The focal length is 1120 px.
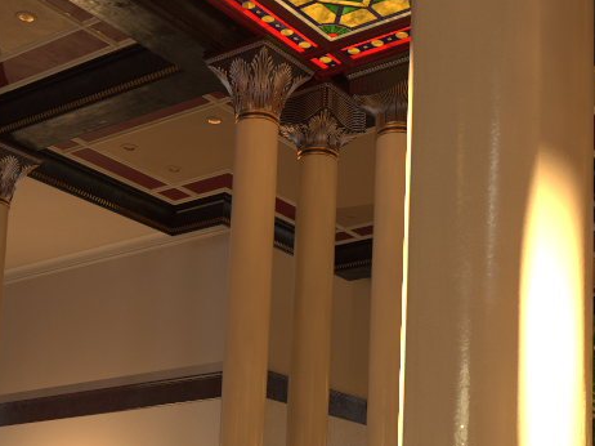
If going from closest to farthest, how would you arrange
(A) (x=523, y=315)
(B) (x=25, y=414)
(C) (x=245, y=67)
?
(A) (x=523, y=315) → (C) (x=245, y=67) → (B) (x=25, y=414)

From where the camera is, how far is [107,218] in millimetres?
14658

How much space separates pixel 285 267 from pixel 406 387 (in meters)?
12.3

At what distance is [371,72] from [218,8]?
4.37 feet

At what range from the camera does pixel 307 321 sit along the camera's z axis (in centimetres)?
950

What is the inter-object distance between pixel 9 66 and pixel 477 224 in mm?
9337

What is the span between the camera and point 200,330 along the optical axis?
14.2 m

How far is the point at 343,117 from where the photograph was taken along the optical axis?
10.1 metres

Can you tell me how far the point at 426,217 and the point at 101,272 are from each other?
45.7 feet

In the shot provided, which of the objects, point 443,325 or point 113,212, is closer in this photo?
point 443,325

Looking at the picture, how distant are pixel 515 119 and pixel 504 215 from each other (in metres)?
0.18

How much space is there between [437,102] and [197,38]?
760cm

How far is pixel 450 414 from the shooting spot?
187 cm

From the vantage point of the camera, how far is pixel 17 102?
11.2 meters

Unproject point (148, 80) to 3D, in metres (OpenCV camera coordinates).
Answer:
(-1.29, -1.18, 10.25)

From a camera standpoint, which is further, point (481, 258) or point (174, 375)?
point (174, 375)

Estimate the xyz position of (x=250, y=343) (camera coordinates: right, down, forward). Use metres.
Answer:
(-0.36, 0.93, 8.77)

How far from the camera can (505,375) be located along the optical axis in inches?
73.2

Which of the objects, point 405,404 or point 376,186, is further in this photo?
point 376,186

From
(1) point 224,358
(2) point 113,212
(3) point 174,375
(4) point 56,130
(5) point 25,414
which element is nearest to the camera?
(1) point 224,358

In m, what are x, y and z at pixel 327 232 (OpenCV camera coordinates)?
(0.26, 0.09, 9.81)

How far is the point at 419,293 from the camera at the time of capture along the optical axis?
201 cm

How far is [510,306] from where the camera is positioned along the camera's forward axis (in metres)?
1.90
